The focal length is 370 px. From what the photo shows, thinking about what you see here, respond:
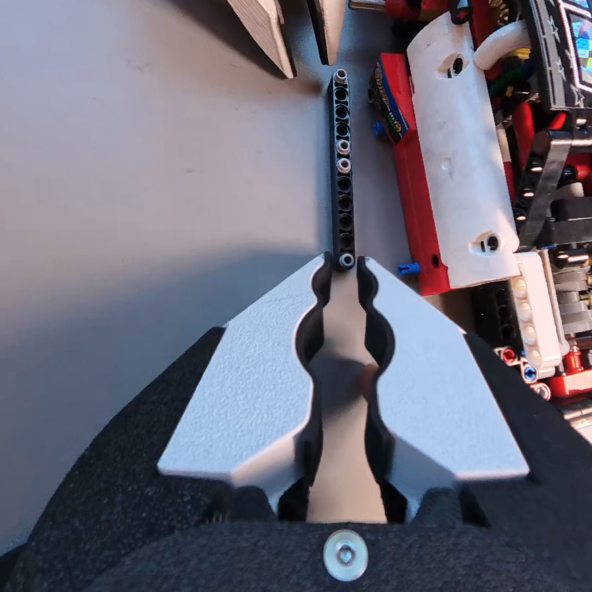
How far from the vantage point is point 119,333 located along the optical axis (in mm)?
142

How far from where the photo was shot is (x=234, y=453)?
6.9 centimetres

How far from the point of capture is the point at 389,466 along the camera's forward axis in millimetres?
72

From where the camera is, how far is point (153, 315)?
0.144 meters

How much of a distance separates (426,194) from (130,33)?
131mm

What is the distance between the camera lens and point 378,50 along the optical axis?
171 mm

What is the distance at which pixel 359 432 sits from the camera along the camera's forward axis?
5.82 inches

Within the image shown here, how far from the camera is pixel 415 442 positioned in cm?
6.6

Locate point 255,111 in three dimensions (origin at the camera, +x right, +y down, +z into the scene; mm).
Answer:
(-15, -77, 159)

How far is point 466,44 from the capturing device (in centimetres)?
12.2

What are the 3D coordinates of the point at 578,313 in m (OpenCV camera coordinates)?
(0.111, 0.007, 0.131)

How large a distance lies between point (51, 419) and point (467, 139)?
0.168 metres

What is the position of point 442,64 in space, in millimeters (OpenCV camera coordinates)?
(54, -84, 127)

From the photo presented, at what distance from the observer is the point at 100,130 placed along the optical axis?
0.150 metres
